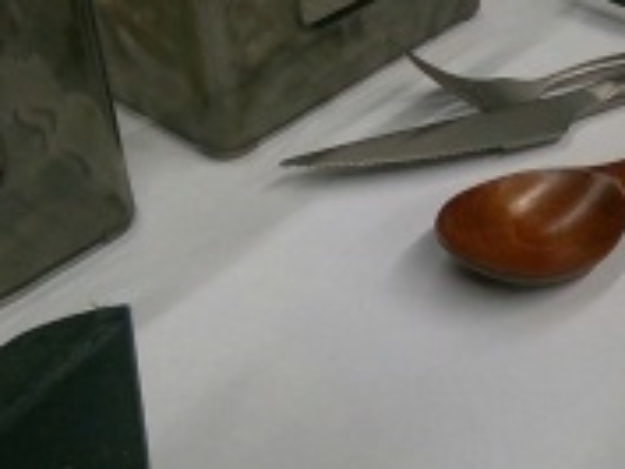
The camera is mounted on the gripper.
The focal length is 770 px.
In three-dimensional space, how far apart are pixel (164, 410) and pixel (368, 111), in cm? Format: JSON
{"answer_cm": 13.3}
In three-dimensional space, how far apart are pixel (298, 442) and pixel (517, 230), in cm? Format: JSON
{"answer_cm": 8.3}
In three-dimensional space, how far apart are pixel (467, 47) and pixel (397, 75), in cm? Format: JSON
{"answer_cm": 3.8}
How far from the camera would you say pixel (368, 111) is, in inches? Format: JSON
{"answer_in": 10.7}
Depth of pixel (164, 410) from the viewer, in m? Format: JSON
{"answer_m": 0.183}
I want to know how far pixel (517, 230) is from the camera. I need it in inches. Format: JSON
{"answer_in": 8.1}
